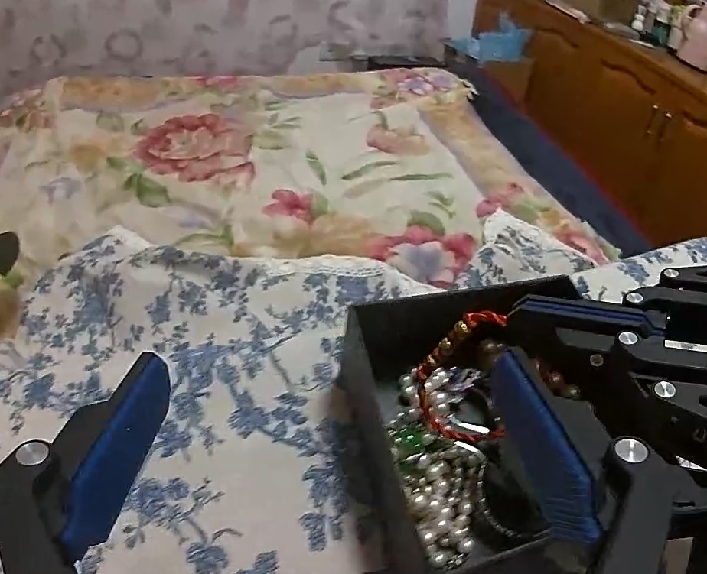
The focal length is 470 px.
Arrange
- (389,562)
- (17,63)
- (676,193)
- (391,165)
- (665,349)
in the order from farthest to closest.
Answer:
(17,63), (676,193), (391,165), (389,562), (665,349)

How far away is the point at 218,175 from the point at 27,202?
0.373 metres

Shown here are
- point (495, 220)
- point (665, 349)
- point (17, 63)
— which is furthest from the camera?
point (17, 63)

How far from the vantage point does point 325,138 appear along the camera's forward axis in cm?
99.7

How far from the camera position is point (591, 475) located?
0.242 feet

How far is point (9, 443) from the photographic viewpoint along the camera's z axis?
0.633 ft

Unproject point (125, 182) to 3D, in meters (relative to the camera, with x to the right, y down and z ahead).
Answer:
(-0.432, -0.190, 0.800)

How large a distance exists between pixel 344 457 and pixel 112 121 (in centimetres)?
103.6

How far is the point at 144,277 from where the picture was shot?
521 mm

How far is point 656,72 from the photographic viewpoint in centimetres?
115.3

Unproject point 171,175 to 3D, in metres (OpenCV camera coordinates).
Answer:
(-0.348, -0.208, 0.835)

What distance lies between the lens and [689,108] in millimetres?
1076

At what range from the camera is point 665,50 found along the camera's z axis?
51.27 inches

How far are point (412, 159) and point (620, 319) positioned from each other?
86.2 centimetres

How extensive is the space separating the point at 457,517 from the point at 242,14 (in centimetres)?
192.7

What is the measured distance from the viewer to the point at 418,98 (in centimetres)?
117.2

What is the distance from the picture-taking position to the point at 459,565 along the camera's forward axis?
7.25 inches

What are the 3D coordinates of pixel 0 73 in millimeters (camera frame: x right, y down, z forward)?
(-1462, -835, 1387)

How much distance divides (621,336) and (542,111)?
183.7 centimetres

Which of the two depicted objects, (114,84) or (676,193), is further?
(676,193)

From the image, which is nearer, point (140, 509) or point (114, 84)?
point (140, 509)

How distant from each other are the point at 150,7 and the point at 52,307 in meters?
1.523

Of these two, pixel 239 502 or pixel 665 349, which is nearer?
pixel 665 349
